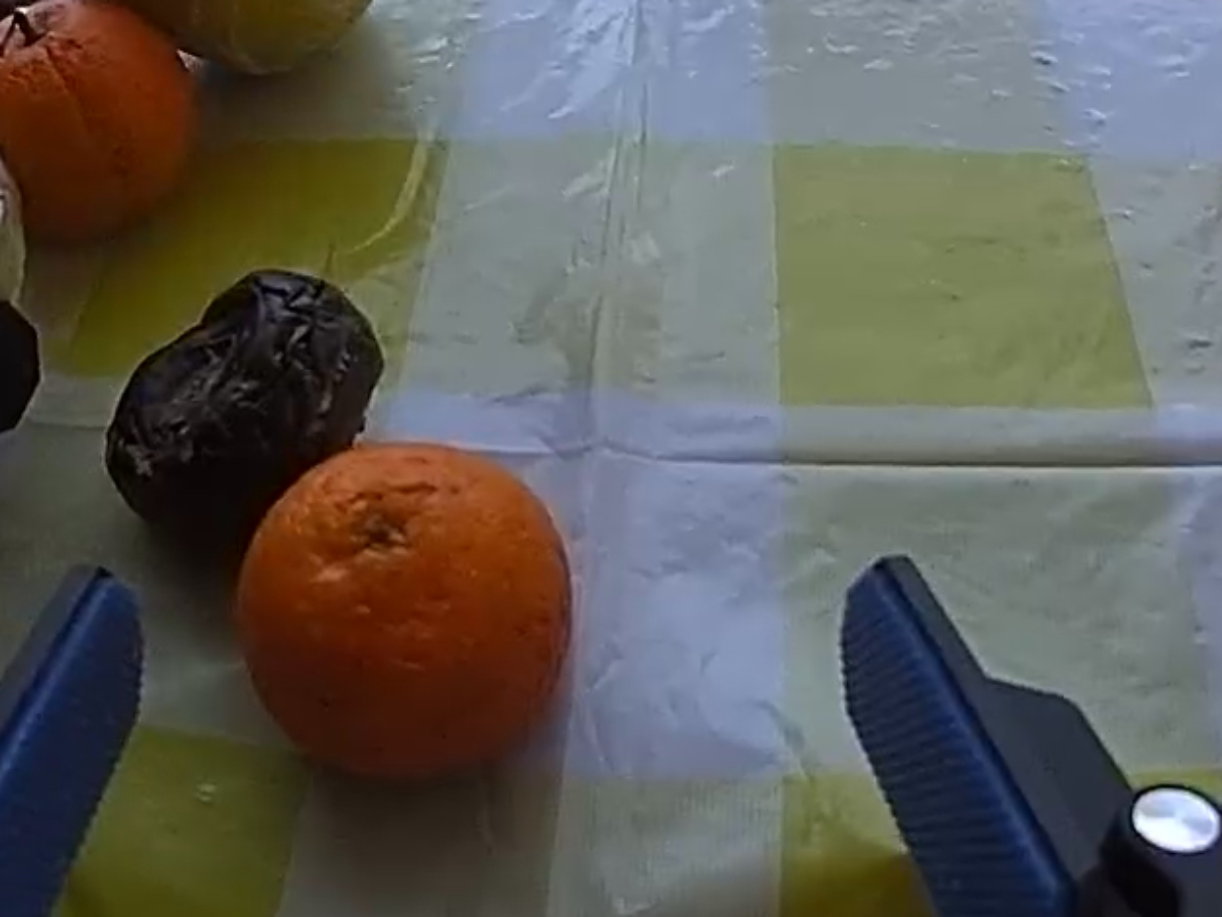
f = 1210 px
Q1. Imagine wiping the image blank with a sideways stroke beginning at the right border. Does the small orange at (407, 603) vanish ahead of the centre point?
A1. no

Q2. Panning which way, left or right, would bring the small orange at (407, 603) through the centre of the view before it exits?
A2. left

